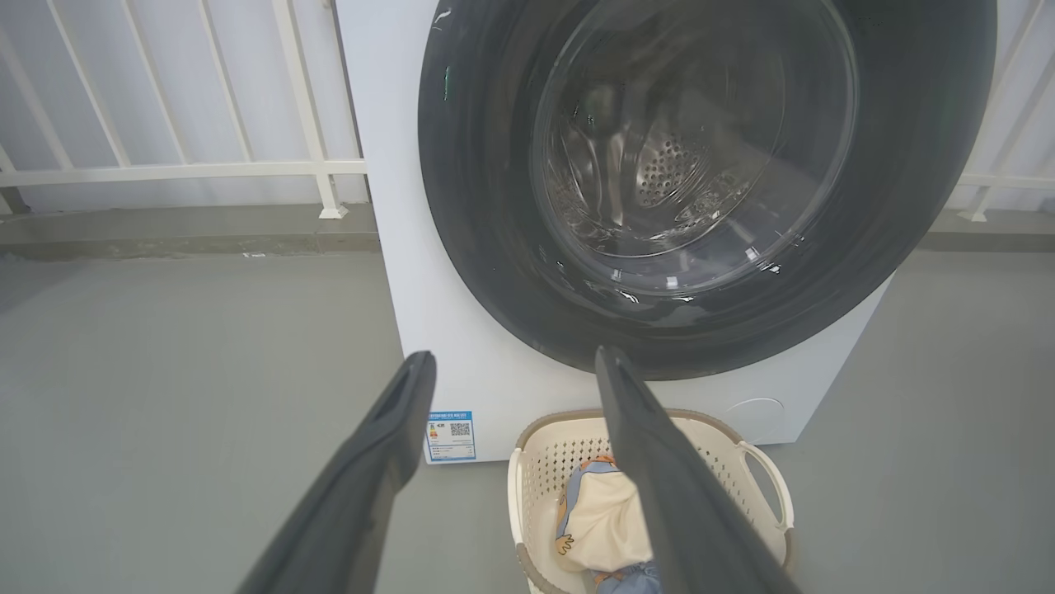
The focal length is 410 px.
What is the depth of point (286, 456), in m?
0.590
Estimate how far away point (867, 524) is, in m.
0.528
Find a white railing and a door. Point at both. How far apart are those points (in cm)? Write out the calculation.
White railing: at (166, 170), depth ≈ 92.1 cm
Door: at (479, 207), depth ≈ 35.1 cm
Gap across the image ≈ 84.4 cm
Depth gap = 92.1 - 35.1 = 57.0 cm
Total distance = √(gap across the image² + depth gap²) = √(84.4² + 57.0²) = 101.8 cm
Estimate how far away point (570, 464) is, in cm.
54.3
